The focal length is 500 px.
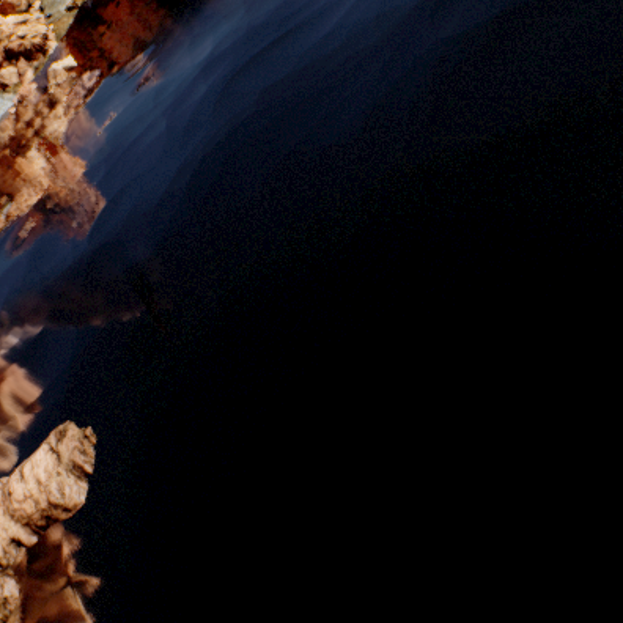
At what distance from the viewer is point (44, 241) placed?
18.3 meters

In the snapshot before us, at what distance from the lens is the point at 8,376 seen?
1443cm

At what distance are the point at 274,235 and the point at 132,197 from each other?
7260 mm

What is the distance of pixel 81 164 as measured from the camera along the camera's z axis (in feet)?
67.1

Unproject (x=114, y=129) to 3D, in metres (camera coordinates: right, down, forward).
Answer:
(-8.52, -7.78, 20.50)

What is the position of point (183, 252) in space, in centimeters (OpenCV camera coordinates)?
(-353, -160, 1321)

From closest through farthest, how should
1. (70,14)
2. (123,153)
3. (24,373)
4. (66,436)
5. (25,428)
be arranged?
(66,436) → (25,428) → (24,373) → (123,153) → (70,14)

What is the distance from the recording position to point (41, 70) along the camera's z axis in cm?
3384

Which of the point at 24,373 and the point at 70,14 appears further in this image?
the point at 70,14

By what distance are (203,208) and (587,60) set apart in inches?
356

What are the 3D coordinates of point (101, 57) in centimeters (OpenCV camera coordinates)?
(-1205, -1448, 2718)

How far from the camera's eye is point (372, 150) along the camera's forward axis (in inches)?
458

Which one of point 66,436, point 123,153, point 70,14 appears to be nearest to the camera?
point 66,436

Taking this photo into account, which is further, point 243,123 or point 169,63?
point 169,63

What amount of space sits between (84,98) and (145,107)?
775cm

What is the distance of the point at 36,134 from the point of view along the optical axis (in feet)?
86.0

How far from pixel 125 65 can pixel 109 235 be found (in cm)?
1320

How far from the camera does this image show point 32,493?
409 inches

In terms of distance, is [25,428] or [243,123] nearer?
[25,428]

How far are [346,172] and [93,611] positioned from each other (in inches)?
405

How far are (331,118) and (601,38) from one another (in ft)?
18.5

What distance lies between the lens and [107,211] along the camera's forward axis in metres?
16.8

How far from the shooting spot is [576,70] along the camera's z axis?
997cm
